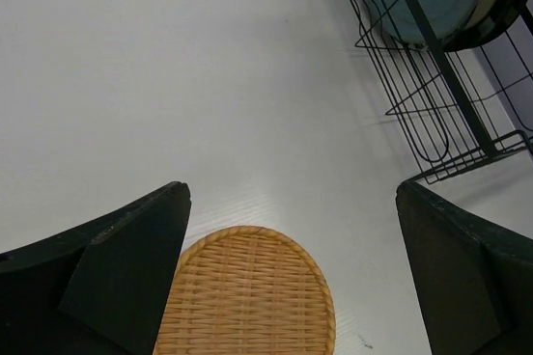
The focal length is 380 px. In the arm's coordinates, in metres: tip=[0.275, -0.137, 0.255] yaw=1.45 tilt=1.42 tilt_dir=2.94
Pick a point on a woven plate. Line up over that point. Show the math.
Woven plate: at (245, 303)
Spot straight below the gripper: (172, 280)
Offset right in the picture ≈ 0.067 m
Offset up in the picture ≈ -0.016 m
Picture right, in the arm's axes = (cos(yaw), sin(yaw)) = (cos(1.45), sin(1.45)) = (0.121, 0.993)
Picture up, in the arm's axes = (-sin(yaw), cos(yaw)) = (-0.993, 0.121)
Move = offset right × picture right + offset up × picture up = 0.067 × (0.121, 0.993) + (-0.016) × (-0.993, 0.121) = (0.024, 0.065) m
Target = tip + move = (0.275, -0.137) + (0.024, 0.065) = (0.299, -0.072) m
Length of the move = √(0.024² + 0.065²) = 0.069 m
Already lined up (within 0.02 m)? 0.069 ≥ 0.02, so no
